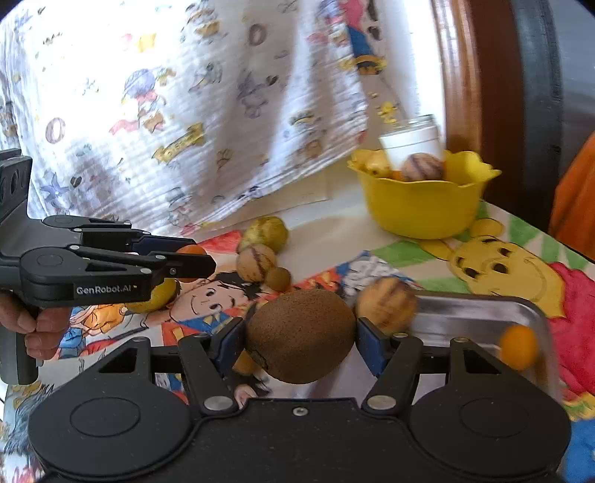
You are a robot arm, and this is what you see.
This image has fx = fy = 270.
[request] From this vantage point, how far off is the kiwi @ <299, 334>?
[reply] 12.1 centimeters.
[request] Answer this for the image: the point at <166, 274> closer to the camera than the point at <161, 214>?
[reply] Yes.
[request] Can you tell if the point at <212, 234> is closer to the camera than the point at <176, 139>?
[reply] No.
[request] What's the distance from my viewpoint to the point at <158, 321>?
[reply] 28.7 centimeters.
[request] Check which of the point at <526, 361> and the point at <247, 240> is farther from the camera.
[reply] The point at <247, 240>.
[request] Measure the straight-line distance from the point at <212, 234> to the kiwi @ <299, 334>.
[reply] 32.2 centimeters.
